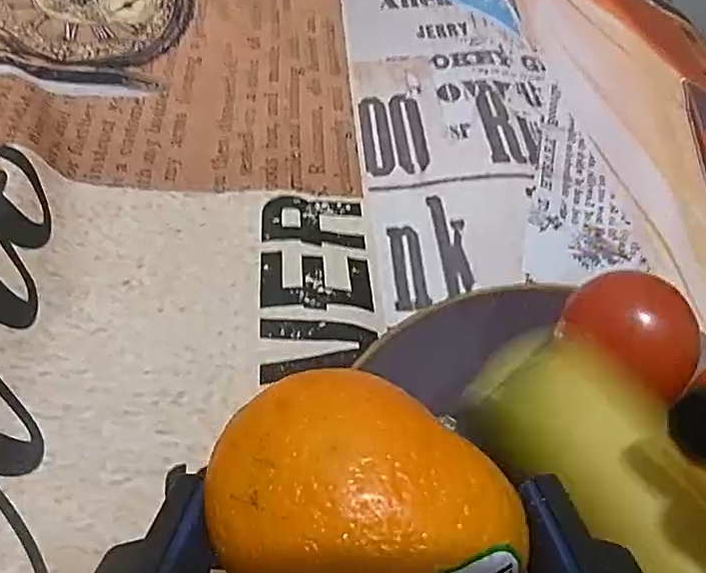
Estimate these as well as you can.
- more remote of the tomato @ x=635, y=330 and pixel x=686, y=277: pixel x=686, y=277
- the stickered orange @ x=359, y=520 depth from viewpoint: 8.3 centimeters
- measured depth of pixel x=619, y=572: 7.8 centimeters
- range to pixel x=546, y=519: 9.4 centimeters
